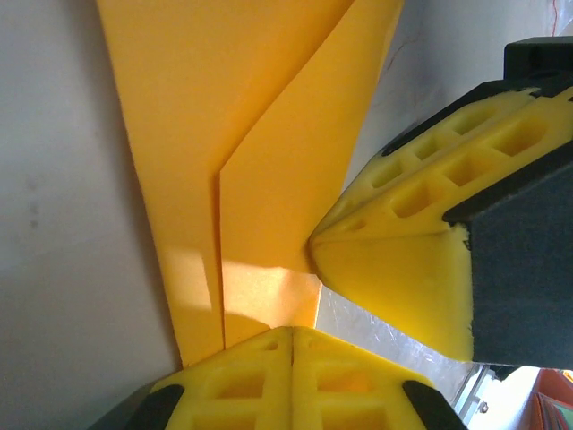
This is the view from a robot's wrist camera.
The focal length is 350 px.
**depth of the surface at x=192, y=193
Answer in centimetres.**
6.5 cm

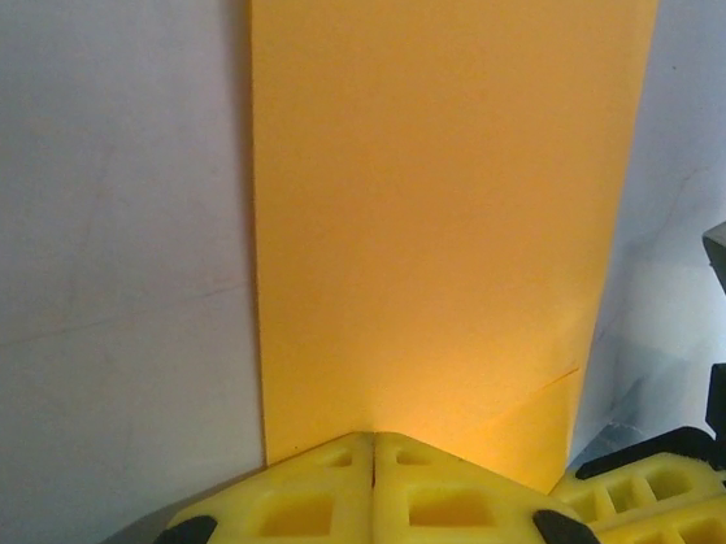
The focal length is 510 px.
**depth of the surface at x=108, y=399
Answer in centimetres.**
6.2 cm

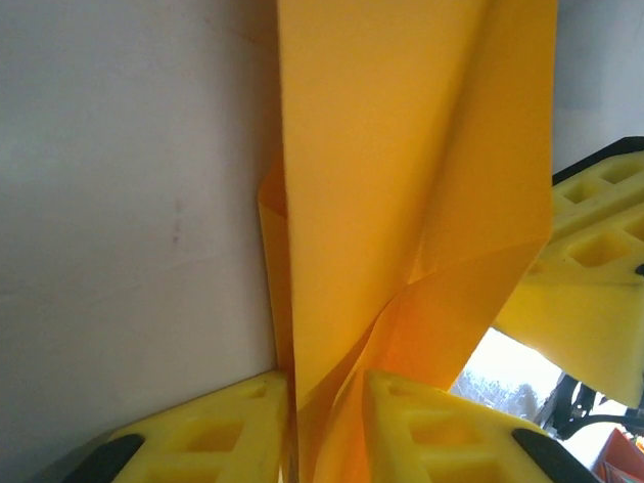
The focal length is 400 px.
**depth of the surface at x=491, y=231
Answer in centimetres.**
10.3 cm

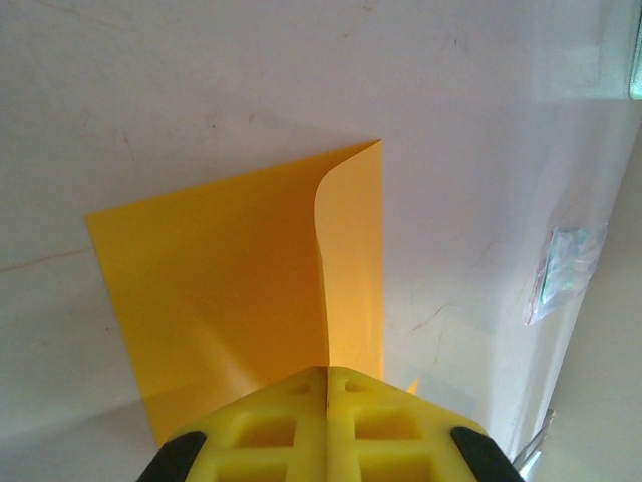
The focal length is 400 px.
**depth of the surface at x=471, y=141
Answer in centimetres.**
19.1 cm

